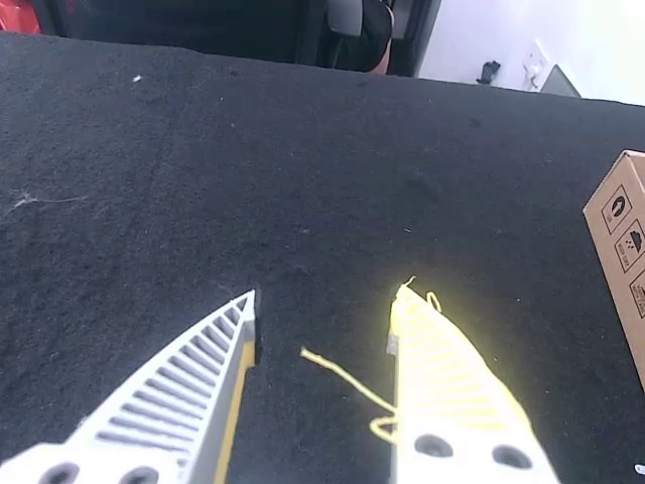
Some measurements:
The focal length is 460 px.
Of point x=161, y=342 and point x=211, y=99, the one sitting further away is point x=211, y=99.
The distance between the camera and point x=634, y=402 comes out to 9.1 inches.
The camera sees point x=368, y=177 at a depth of 13.1 inches.
Relative to the camera, point x=70, y=201 sits at a depth of 11.4 inches.
Of point x=115, y=57 and point x=587, y=410, the one sitting further away is point x=115, y=57.
